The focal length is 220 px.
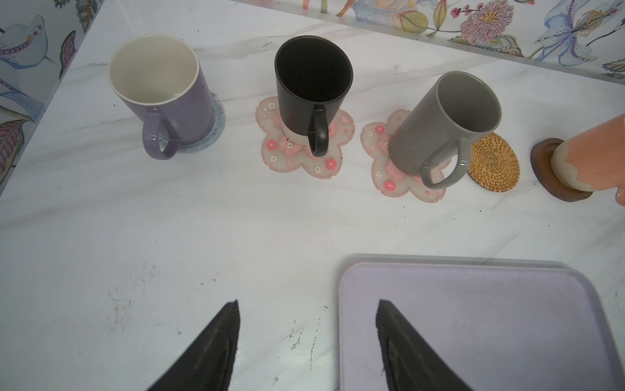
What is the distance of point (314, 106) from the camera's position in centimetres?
23.0

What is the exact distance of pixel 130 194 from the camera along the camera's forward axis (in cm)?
27.1

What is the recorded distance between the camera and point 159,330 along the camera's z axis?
234mm

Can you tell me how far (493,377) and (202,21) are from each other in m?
0.636

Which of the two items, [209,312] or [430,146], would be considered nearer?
[209,312]

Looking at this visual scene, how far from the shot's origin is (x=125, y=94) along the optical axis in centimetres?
22.7

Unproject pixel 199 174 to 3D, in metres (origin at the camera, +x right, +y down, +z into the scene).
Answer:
(-0.146, -0.020, 0.291)

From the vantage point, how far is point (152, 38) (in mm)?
235

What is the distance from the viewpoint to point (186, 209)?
275 mm

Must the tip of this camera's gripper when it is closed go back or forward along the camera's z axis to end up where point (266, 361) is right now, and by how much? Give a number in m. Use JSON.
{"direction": "forward", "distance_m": 0.144}

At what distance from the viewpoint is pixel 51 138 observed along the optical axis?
0.277 m

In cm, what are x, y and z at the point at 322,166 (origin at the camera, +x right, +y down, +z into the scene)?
(1.8, -3.3, 32.0)

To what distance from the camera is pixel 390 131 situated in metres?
0.356

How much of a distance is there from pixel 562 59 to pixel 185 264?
33.14 inches

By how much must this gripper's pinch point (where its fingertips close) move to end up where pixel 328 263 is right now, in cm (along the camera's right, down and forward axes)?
(2.4, 3.6, 18.5)

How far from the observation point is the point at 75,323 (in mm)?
226

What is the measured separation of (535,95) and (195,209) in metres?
0.646

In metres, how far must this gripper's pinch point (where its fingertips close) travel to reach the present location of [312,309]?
0.185

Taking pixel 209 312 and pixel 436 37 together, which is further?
pixel 436 37

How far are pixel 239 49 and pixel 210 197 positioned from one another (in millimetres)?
243

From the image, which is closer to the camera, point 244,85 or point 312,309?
point 312,309

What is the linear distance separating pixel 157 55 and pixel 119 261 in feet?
0.732

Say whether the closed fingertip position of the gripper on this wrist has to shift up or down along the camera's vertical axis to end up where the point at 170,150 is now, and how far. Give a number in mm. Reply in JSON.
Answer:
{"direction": "up", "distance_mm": 94}

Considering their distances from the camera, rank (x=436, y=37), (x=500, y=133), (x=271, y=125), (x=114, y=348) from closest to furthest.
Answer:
(x=114, y=348) → (x=271, y=125) → (x=500, y=133) → (x=436, y=37)

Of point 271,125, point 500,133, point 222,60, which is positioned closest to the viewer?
point 271,125

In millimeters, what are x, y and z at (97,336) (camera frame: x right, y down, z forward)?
(-218, 141, 225)

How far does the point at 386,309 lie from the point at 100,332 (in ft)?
0.980
